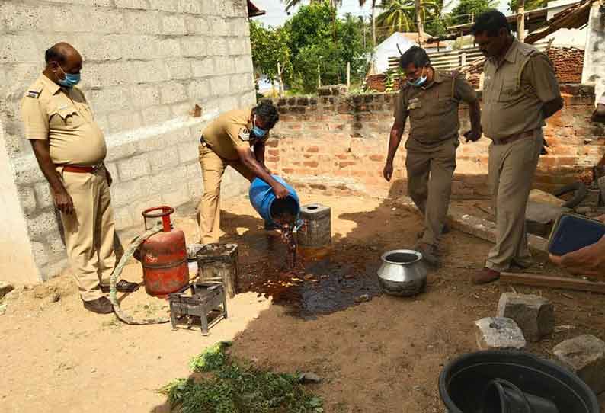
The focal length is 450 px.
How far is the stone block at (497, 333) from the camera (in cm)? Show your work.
Endpoints: (475, 333), (523, 333)
Actual size ≈ 27.9 cm
Size in pixels = 523 - 475 = 48 px
Depth = focal length × actual size / size in pixels = 450 × 27.9 / 48 = 261.6 cm
